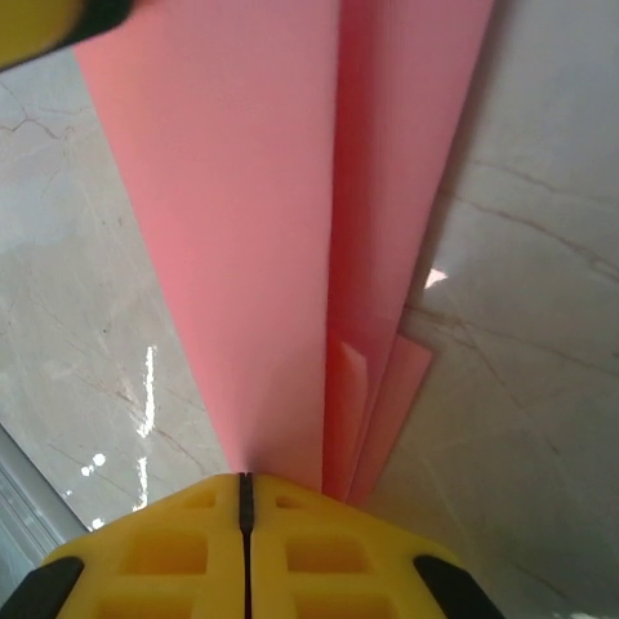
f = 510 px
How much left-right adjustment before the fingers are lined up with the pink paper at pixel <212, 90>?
left by 0.5 cm
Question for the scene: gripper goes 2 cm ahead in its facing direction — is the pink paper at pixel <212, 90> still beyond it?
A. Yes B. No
B
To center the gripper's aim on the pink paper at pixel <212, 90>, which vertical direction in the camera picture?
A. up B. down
A
